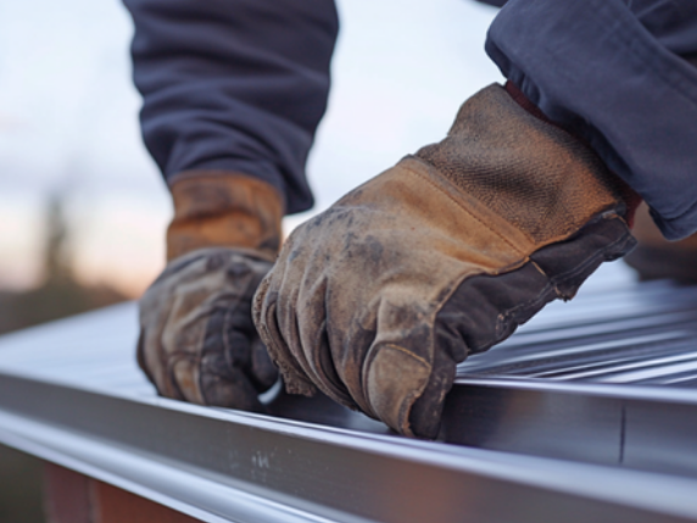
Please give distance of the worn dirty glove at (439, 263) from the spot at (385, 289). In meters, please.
About 0.028 m.
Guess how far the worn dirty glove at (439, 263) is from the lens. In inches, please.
The depth is 18.0 in.
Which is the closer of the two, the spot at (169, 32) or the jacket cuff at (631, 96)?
The jacket cuff at (631, 96) is closer.
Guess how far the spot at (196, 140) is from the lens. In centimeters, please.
Depth: 85.9 cm.
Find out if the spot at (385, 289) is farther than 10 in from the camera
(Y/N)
Y
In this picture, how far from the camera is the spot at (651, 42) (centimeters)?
Around 43.6 cm.
